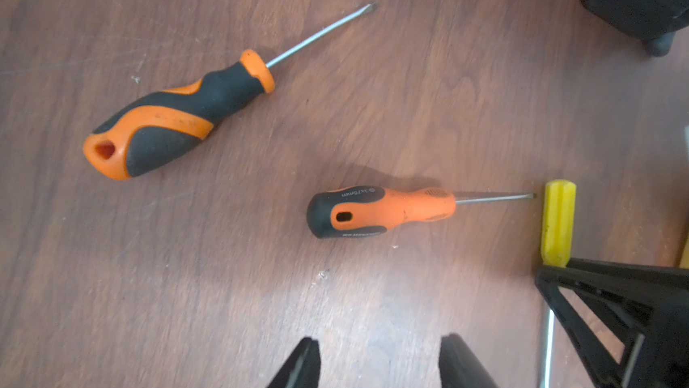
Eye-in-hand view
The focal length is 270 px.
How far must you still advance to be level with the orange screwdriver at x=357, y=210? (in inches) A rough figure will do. 2 inches.
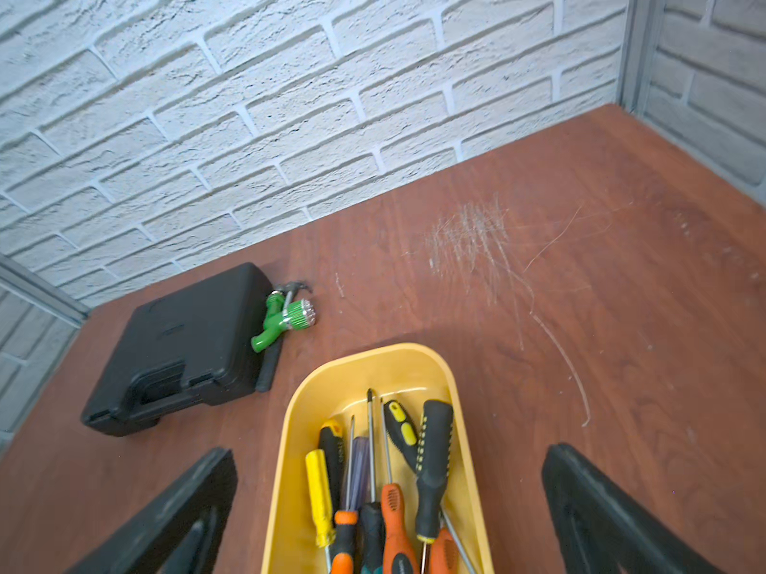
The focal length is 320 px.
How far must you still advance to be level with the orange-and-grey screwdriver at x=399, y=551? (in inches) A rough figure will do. 3 inches.
